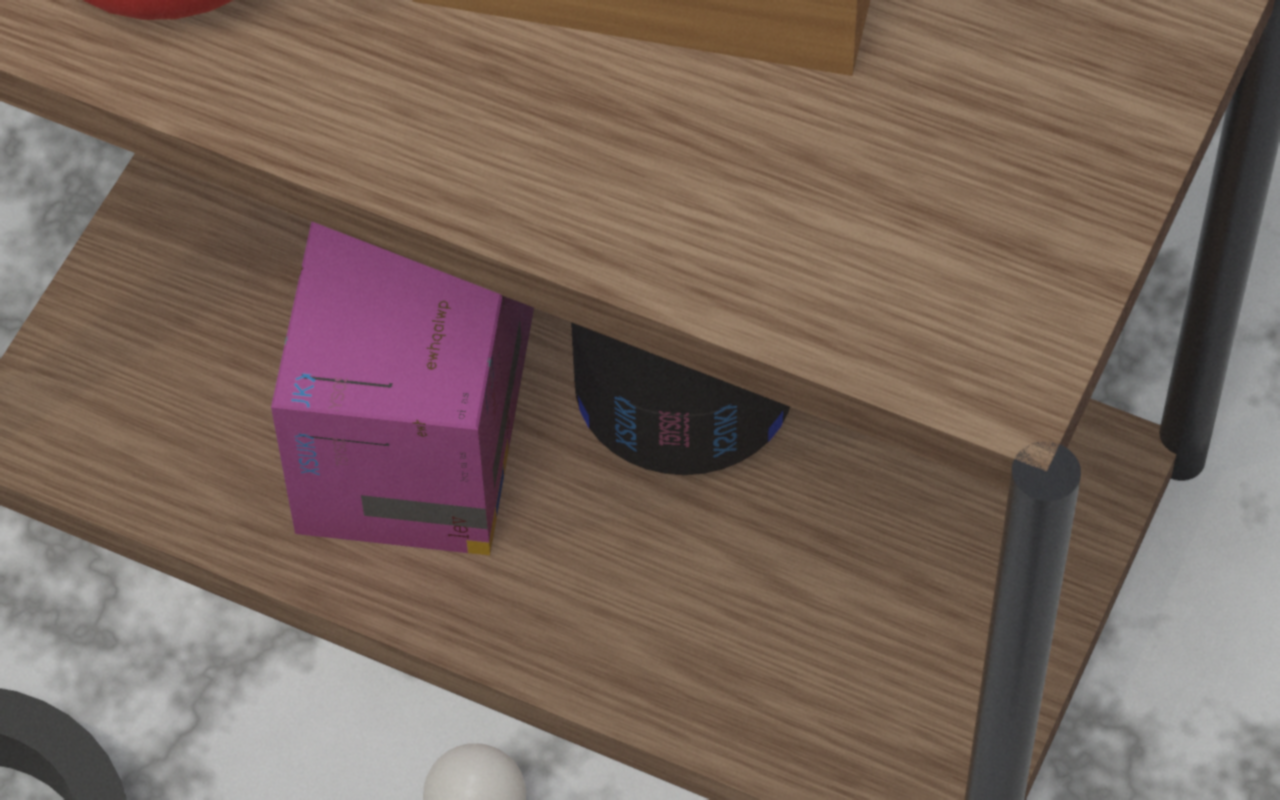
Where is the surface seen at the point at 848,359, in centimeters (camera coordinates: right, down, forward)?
(5.0, -1.0, 87.8)

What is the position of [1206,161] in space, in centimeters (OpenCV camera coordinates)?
(18.7, -7.9, 121.7)

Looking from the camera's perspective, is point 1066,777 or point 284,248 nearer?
point 1066,777

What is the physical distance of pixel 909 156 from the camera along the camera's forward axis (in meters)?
0.91

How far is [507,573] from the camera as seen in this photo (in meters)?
1.12

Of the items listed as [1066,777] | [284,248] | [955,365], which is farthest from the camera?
[284,248]

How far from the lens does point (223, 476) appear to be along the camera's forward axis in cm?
114.1

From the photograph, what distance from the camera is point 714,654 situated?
110.7cm

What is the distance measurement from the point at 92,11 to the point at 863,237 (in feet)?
0.68

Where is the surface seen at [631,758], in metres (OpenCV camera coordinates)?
(-0.003, 0.107, 1.099)

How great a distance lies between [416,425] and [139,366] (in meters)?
0.14

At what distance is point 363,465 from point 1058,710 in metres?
0.22

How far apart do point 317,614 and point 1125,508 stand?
24.9 centimetres

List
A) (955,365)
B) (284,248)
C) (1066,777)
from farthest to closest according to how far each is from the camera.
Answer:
(284,248) → (1066,777) → (955,365)

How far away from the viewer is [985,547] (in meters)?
1.12

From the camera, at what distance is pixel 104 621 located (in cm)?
113.2

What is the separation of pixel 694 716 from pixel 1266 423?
213mm

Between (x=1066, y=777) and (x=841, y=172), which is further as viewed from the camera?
(x=1066, y=777)

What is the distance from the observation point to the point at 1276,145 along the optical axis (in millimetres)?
1004

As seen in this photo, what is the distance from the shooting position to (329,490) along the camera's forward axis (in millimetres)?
1103

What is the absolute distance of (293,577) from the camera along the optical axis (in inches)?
44.19

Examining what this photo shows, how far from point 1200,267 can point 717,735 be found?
0.20m
